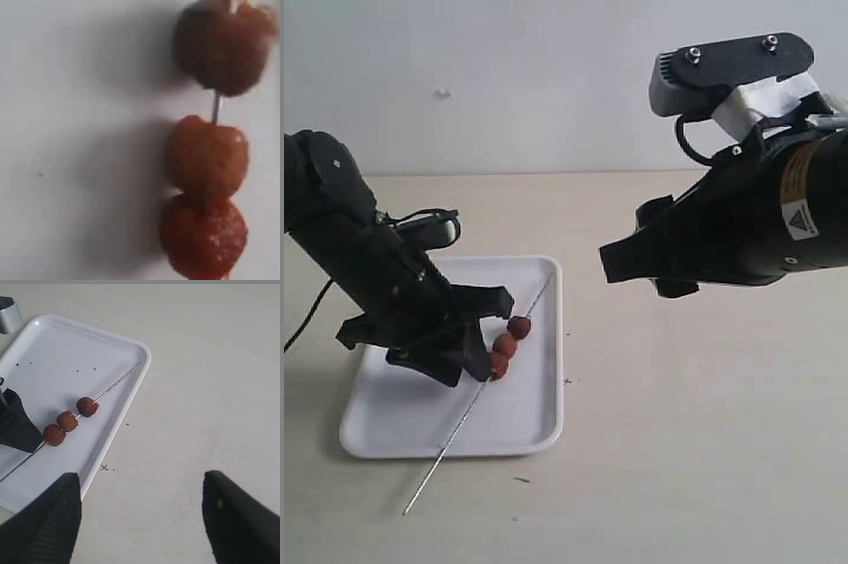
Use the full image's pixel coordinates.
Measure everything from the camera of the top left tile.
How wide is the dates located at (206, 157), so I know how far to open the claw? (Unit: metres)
Somewhere near 0.023 metres.
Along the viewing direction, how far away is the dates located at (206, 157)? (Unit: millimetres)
Somewhere near 120 millimetres.
